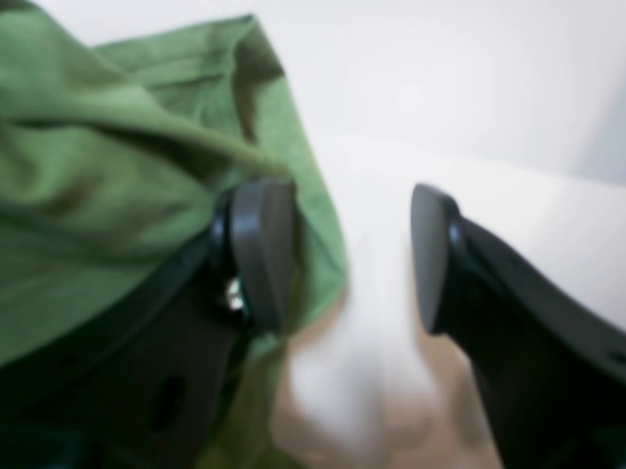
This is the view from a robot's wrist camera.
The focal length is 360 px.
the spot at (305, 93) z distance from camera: 133 mm
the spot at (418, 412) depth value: 179 mm
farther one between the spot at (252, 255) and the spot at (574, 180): the spot at (574, 180)
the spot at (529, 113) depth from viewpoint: 153 mm
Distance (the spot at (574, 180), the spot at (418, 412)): 142 mm
